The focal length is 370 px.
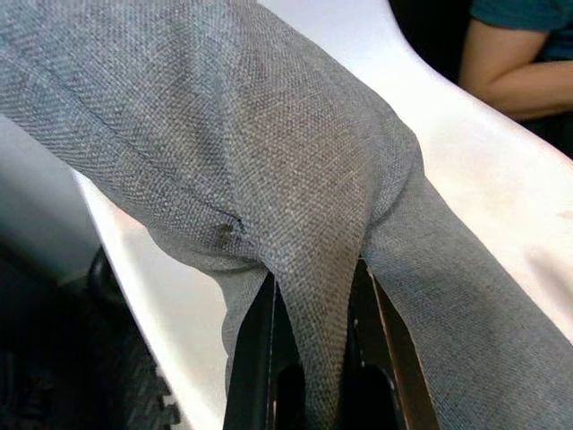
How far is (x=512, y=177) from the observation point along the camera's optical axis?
367 millimetres

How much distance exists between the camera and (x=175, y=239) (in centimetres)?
9.3

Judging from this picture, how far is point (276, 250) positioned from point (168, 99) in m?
0.041

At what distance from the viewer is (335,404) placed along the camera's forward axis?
2.50 inches

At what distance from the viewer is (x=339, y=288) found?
67 millimetres

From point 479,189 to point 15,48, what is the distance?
0.383 meters

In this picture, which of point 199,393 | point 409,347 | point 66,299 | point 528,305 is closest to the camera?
point 409,347

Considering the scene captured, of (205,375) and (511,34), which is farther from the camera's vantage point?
(511,34)

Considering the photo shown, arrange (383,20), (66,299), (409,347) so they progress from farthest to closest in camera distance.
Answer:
(66,299) → (383,20) → (409,347)

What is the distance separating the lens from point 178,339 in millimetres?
298

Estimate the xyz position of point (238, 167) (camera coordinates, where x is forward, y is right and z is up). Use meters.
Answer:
(0.074, -0.010, 0.009)

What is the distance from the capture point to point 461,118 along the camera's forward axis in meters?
0.407

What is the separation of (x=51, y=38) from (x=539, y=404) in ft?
0.489

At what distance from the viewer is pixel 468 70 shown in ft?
1.701

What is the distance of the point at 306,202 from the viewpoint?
69 mm

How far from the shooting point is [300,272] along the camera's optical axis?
0.213 feet

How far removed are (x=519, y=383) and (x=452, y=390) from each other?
0.019 meters

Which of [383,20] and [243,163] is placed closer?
[243,163]

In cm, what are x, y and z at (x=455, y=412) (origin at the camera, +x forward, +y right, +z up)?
(9.7, 4.4, -5.3)

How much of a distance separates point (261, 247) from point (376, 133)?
0.066 meters

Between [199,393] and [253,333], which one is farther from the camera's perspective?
[199,393]

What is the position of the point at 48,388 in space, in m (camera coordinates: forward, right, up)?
(0.515, -0.340, -0.248)

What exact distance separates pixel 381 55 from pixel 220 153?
1.331 ft
